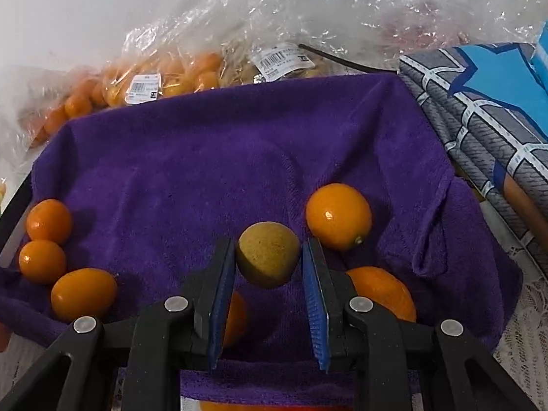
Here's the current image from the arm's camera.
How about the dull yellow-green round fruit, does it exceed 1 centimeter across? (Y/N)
Y
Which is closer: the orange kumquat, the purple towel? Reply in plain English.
The orange kumquat is in front.
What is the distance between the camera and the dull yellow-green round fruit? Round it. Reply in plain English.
Estimated at 11 centimeters.
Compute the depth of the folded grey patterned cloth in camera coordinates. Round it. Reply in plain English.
The depth is 12 centimeters.
